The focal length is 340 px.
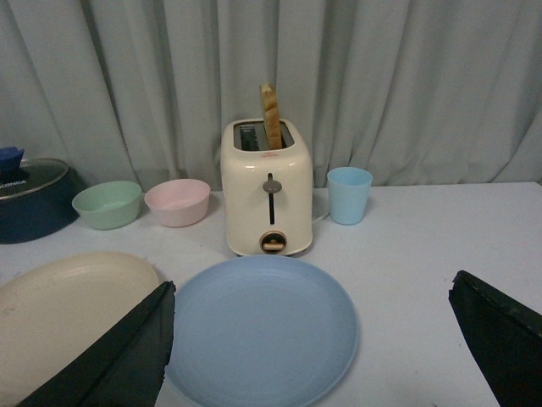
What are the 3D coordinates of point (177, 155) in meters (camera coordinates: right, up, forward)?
(-0.187, 0.104, 0.672)

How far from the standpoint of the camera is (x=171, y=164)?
675 millimetres

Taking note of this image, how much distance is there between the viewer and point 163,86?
0.586 m

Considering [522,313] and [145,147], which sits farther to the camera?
[145,147]

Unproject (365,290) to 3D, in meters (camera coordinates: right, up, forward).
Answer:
(0.129, -0.113, 0.461)

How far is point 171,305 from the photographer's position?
0.095 meters

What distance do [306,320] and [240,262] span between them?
127 millimetres

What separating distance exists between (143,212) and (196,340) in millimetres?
348

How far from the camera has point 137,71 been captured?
581 millimetres

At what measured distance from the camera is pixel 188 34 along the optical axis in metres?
0.536

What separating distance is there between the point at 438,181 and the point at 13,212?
2.644 feet

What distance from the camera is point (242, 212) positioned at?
1.542 ft

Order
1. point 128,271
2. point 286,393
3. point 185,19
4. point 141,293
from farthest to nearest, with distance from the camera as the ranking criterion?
1. point 185,19
2. point 128,271
3. point 141,293
4. point 286,393

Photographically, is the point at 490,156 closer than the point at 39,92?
No

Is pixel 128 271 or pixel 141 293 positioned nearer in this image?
pixel 141 293

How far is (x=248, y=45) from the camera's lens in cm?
55.6

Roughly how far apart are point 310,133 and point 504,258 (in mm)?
374

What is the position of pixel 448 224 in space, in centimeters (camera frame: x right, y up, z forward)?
(31.6, -3.0, 59.8)

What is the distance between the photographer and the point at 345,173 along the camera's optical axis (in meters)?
0.622

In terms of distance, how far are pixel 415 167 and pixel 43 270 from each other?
2.250 ft

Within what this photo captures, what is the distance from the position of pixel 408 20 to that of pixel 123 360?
62.8 centimetres

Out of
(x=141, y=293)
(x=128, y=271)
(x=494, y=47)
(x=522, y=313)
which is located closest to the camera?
(x=522, y=313)

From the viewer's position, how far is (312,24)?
1.722ft
